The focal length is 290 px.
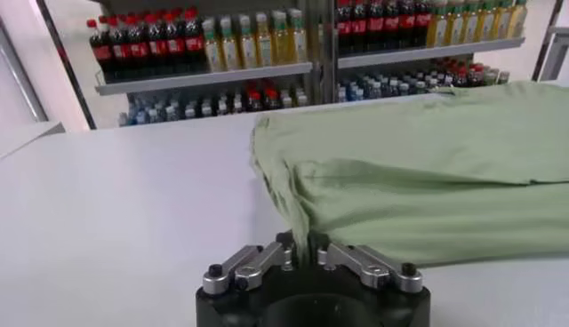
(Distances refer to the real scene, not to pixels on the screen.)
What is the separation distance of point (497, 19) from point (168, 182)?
1.567 meters

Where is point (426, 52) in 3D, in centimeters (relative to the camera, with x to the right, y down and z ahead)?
(61.3, -50.2, 127.8)

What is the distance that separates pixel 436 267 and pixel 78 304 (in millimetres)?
252

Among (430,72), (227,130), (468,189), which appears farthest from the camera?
(430,72)

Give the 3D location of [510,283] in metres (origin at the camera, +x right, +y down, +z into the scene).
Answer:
(0.151, 0.079, 0.195)

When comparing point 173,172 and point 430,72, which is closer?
point 173,172

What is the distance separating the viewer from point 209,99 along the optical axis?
1399mm

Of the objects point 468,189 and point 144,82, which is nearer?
point 468,189

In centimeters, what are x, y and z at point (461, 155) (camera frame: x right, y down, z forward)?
(20.9, -1.3, 34.7)

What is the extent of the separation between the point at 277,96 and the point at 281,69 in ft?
0.418

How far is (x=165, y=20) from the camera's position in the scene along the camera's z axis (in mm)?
1118

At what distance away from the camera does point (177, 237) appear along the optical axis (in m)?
0.248

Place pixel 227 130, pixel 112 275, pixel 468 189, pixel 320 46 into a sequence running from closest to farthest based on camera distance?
pixel 112 275, pixel 468 189, pixel 227 130, pixel 320 46

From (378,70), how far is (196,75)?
0.924m

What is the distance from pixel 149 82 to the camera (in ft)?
3.823

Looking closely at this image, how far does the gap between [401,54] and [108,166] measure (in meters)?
1.254

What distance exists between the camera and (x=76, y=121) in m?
1.858

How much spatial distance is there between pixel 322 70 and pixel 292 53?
0.514 feet

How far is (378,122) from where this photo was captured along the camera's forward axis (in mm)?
447

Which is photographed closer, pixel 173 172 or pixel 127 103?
pixel 173 172

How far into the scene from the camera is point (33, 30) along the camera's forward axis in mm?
1607

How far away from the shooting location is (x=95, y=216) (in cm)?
28.0

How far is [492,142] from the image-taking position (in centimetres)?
37.2
